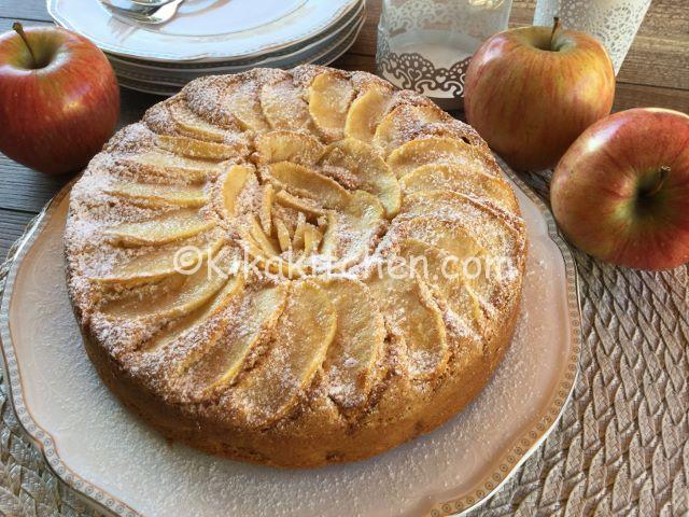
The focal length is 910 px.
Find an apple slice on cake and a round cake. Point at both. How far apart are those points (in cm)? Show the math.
Apple slice on cake: pixel (353, 341), depth: about 42.2 cm
Round cake: pixel (294, 266), depth: about 44.7 cm
Difference in the image plane: about 4.5 cm
Depth difference = 44.7 - 42.2 = 2.5 cm
Distance = sqrt(difference in the image plane^2 + depth difference^2) = sqrt(4.5^2 + 2.5^2) = 5.1 cm
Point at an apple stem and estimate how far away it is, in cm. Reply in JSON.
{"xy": [25, 40], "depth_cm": 53.9}
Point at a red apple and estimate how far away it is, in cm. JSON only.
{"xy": [537, 92], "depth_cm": 53.7}
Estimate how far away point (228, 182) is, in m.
0.477
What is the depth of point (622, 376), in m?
0.479
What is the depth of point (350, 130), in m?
0.505
